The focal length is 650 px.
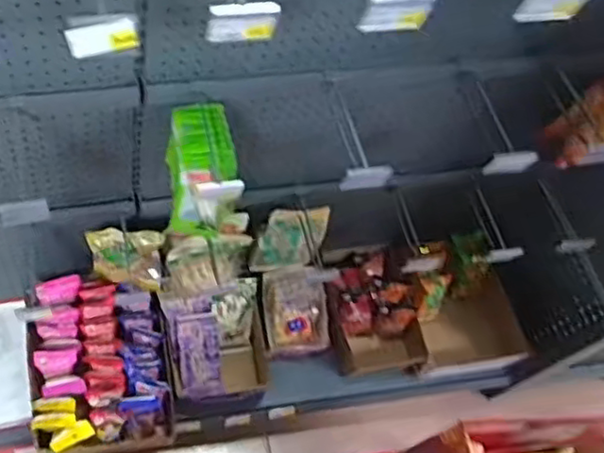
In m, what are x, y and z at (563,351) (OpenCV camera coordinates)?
(0.607, 0.299, 1.732)

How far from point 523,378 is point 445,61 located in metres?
0.980

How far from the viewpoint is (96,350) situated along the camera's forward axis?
54.74 inches

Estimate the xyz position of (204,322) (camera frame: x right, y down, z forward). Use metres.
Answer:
(-0.230, 0.222, 1.500)

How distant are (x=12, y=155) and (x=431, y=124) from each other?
0.750m

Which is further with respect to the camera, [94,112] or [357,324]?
[357,324]

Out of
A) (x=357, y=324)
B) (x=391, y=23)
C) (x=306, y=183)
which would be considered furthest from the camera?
(x=357, y=324)

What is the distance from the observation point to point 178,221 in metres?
0.994

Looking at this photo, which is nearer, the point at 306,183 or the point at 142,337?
the point at 306,183

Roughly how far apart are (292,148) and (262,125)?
88mm

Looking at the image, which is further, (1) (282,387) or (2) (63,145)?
(1) (282,387)

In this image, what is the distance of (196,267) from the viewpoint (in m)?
1.291

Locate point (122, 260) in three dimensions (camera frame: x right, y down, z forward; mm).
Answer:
(-343, 64, 1203)

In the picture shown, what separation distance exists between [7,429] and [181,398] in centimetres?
39.4

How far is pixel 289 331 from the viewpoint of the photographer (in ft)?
5.136

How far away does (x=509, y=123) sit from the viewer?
130.0 centimetres

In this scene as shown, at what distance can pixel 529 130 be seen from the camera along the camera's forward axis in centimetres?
129.2

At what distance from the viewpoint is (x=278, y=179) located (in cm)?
123.6

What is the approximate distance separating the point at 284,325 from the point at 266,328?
43mm

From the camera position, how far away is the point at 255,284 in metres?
1.520

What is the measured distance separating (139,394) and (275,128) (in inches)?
24.42

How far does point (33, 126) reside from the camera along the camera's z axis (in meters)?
0.952

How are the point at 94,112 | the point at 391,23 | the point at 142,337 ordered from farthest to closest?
1. the point at 142,337
2. the point at 94,112
3. the point at 391,23
